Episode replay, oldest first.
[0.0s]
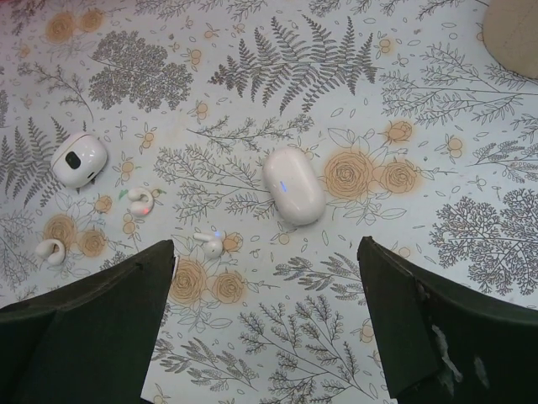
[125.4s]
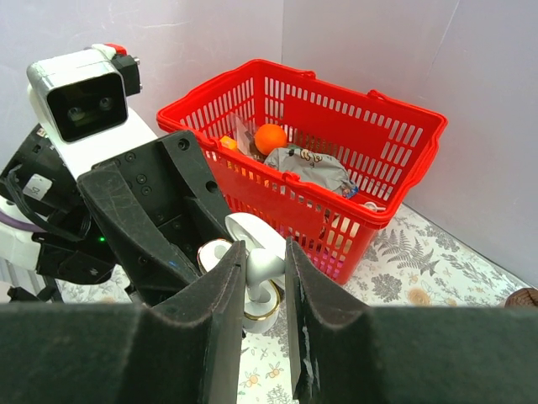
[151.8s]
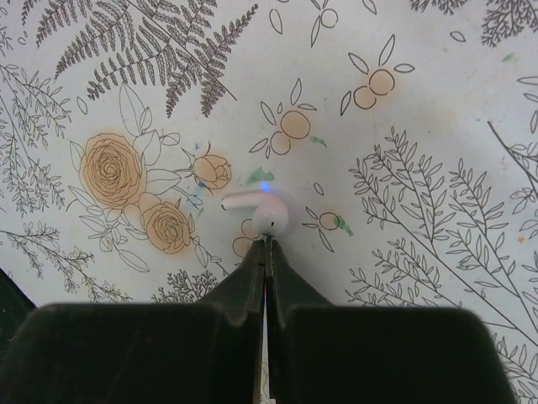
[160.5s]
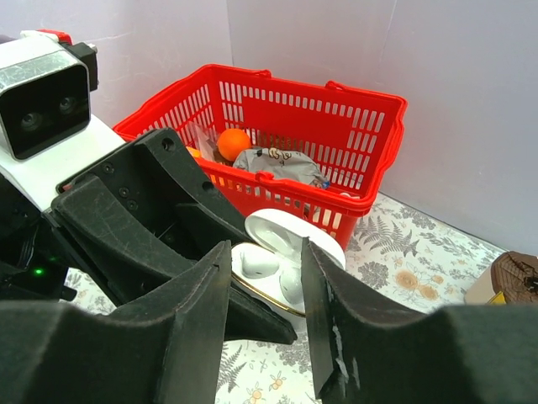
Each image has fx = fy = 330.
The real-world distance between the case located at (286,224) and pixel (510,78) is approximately 56.3 centimeters.
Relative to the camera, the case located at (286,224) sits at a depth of 15.7 centimeters.
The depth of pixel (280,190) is 45.7 centimeters.
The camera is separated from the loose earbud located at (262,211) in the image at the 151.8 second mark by 14.7 centimeters.
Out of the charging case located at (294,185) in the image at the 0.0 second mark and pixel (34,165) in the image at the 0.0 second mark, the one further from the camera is pixel (34,165) in the image at the 0.0 second mark.
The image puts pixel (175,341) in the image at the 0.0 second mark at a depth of 29.0 centimeters.
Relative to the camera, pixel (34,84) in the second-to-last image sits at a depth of 17.1 centimeters.
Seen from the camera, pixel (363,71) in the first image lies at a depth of 29.3 centimeters.
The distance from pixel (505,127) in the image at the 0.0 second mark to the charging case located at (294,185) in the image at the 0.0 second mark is 17.6 centimeters.
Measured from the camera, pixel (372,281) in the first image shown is 13.1 centimeters away.
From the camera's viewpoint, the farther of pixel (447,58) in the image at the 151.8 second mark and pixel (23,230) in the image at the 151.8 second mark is pixel (23,230) in the image at the 151.8 second mark.
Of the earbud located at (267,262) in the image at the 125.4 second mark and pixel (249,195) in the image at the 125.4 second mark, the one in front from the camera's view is the earbud located at (267,262) in the image at the 125.4 second mark.
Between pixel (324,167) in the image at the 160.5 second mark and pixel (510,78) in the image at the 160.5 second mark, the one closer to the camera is pixel (510,78) in the image at the 160.5 second mark.
